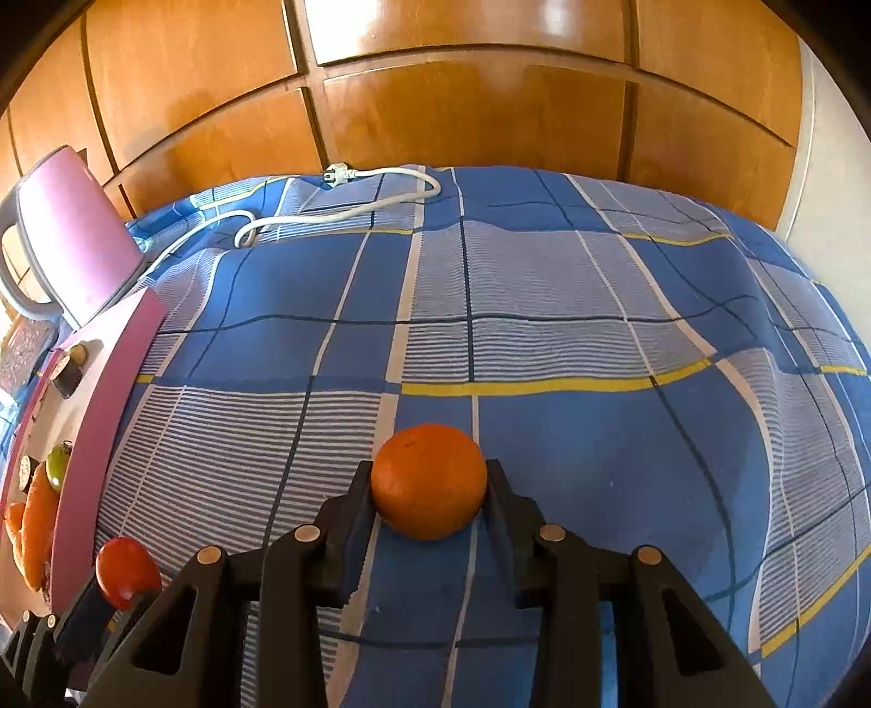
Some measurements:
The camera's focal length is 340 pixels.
To reach the blue checked cloth at <657, 374>, which is stationary, would the orange at <428, 482> move closer to the camera or farther from the camera?
A. farther B. closer
A.
Is the width of the orange at <428, 482> greater than 0.09 m?
A. Yes B. No
B.
Which way along the image's horizontal axis does the blue checked cloth at <657, 374> need to go to meet the orange at <428, 482>? Pick left or right.
A. left B. right
A.
Determine whether the blue checked cloth at <657, 374> is down or up from the orange at <428, 482> in the image.
A. up B. down
A.
